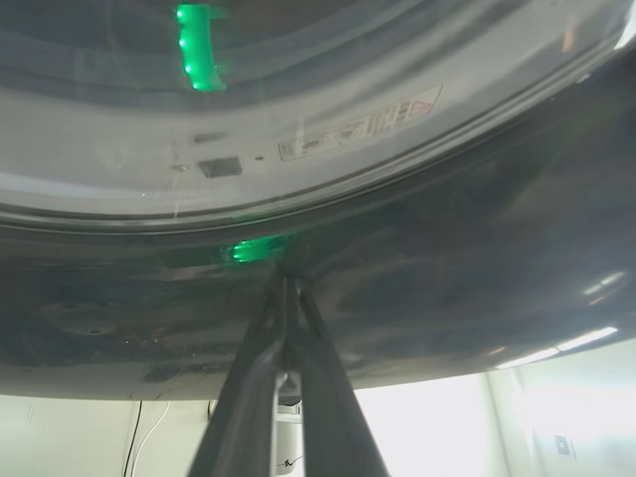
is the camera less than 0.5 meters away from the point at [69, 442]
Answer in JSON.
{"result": false}
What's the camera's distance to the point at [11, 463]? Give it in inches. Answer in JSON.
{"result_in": 18.0}
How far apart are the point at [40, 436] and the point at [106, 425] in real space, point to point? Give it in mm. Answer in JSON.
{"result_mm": 220}
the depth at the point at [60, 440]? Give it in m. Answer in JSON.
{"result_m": 0.582}
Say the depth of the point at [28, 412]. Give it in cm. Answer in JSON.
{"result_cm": 51.4}
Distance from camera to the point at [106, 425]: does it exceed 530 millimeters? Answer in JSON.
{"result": true}
